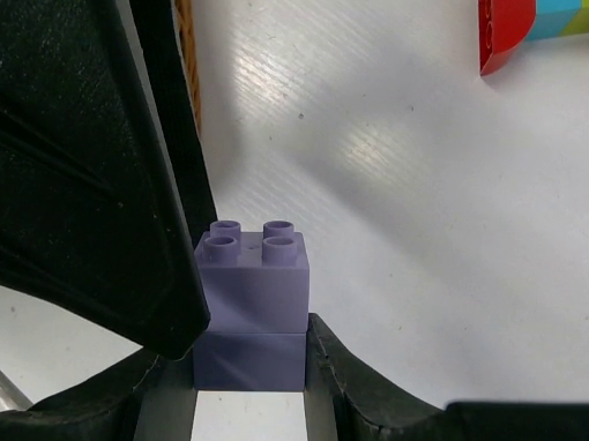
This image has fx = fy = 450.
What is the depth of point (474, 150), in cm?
25.2
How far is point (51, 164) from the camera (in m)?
0.074
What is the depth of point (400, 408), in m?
0.072
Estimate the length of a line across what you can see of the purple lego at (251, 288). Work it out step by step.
Actual span ≈ 4.7 cm
Endpoints: (250, 390), (252, 232)
Span in pixels = √((252 - 250)² + (390 - 232)²) = 158 px
